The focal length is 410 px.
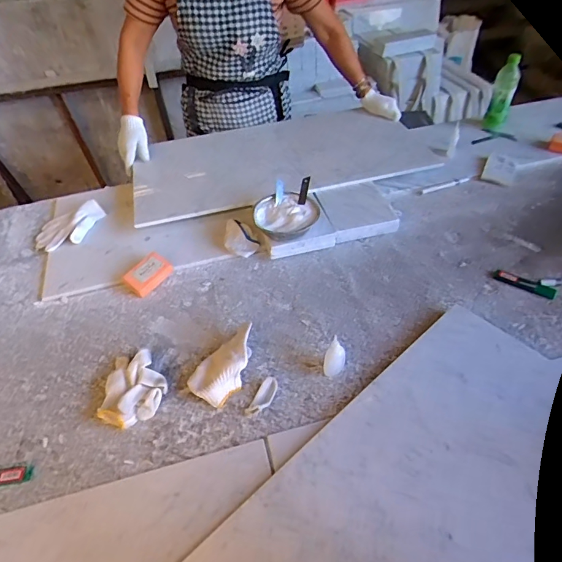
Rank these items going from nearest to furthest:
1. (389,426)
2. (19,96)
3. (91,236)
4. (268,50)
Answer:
1. (389,426)
2. (91,236)
3. (268,50)
4. (19,96)

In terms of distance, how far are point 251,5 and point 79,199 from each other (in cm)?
67.2

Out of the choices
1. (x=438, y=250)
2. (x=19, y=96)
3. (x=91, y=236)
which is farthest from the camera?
(x=19, y=96)

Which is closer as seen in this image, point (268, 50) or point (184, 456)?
point (184, 456)

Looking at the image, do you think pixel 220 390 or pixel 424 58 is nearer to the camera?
pixel 220 390

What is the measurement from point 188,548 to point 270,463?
153 mm

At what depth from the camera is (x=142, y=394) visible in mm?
698

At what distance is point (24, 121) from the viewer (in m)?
1.723

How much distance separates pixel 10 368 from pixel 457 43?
2146 mm

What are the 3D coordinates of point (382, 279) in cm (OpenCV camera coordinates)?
(21.2, -0.3, 86.7)

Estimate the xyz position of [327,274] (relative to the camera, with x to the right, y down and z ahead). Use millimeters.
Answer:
(99, -14, 888)

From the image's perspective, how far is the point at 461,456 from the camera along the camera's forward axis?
1.964ft

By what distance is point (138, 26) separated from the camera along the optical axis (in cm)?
110.1

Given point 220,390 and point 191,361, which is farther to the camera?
point 191,361

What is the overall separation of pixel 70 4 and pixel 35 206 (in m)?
0.852

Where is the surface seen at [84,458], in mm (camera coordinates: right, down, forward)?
(-310, 281, 655)

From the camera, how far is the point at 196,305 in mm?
855

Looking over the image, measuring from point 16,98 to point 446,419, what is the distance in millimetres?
1886

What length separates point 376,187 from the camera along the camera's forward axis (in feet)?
3.313

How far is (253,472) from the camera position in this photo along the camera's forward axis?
615mm

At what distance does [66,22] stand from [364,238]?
1.417 m

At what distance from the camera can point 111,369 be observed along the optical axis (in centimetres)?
76.5

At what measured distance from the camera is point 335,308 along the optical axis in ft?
2.710
